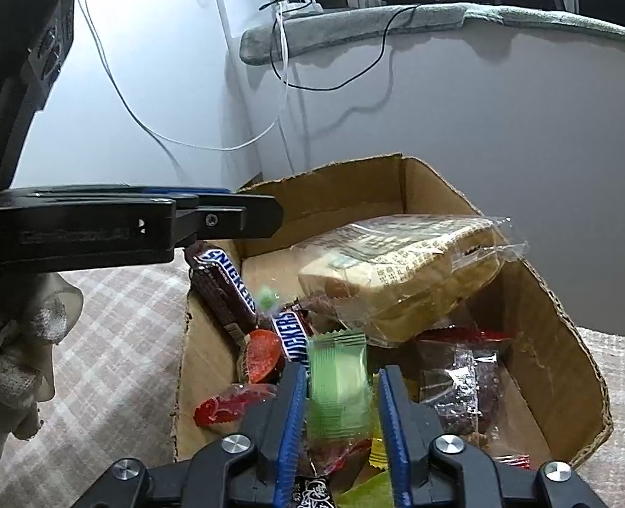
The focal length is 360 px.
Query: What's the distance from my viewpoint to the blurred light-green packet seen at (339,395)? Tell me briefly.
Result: The camera is separated from the blurred light-green packet seen at (339,395) by 112 mm.
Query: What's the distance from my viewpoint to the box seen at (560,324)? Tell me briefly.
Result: The camera is separated from the box seen at (560,324) by 133 mm.
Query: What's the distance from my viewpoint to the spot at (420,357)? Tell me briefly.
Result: The camera is separated from the spot at (420,357) by 178 mm.
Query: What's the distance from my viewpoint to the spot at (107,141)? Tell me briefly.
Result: The camera is separated from the spot at (107,141) by 492 mm.
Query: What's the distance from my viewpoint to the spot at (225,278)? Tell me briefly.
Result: The camera is separated from the spot at (225,278) by 207 mm.
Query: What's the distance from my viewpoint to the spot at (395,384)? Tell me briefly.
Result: The camera is separated from the spot at (395,384) by 102 mm.
